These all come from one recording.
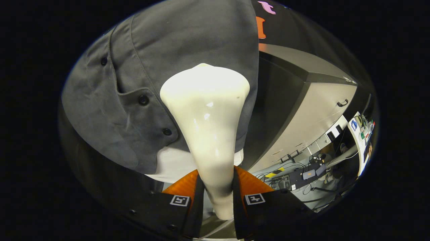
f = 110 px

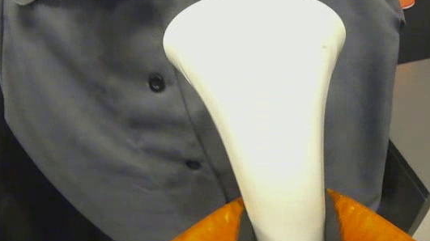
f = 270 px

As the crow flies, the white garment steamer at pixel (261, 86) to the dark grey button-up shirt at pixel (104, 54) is 200 mm.
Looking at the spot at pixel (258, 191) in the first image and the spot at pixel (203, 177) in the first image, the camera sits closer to the spot at pixel (258, 191) in the first image.
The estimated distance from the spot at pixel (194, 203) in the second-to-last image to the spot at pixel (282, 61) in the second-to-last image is 196 mm.
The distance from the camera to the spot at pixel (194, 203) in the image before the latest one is 66 mm.
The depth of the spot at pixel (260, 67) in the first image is 142 mm.
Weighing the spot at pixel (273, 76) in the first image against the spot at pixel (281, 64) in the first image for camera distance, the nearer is the spot at pixel (281, 64) in the first image.
